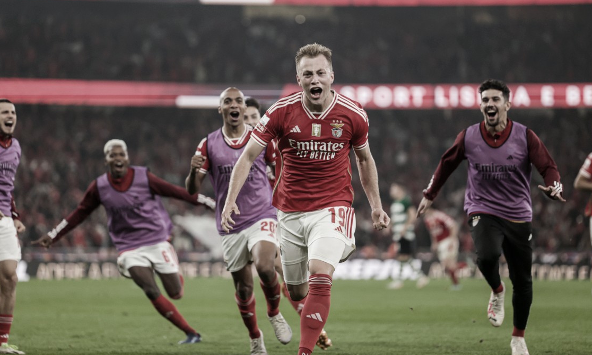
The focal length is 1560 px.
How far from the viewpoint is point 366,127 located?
43.0 feet

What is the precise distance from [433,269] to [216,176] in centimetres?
3150

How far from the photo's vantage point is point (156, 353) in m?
16.6

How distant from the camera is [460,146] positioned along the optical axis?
52.6 feet

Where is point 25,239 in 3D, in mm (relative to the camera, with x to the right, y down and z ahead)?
(-9160, 2094, 52994)

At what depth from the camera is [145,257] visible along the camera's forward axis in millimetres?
19490

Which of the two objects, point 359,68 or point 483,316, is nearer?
point 483,316

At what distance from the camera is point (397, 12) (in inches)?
2728

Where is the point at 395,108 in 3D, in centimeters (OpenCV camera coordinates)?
(377, -261, 5886)

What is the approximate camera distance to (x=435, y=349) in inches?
658

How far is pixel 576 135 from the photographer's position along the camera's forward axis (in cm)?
6313

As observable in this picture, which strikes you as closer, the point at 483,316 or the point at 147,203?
the point at 147,203

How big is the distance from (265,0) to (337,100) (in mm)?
46133

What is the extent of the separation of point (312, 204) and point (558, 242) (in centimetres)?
4189

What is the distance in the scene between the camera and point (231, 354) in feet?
54.2

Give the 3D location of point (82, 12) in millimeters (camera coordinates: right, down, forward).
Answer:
(-9324, -7216, 68274)

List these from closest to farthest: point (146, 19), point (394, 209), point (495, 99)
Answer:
point (495, 99), point (394, 209), point (146, 19)

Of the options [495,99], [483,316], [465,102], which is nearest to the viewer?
[495,99]

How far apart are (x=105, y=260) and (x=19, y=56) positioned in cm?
1548

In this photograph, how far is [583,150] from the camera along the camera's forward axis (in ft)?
199

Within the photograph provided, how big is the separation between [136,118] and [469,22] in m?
15.2

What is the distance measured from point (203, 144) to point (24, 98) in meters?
41.9

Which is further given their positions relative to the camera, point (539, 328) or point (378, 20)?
point (378, 20)
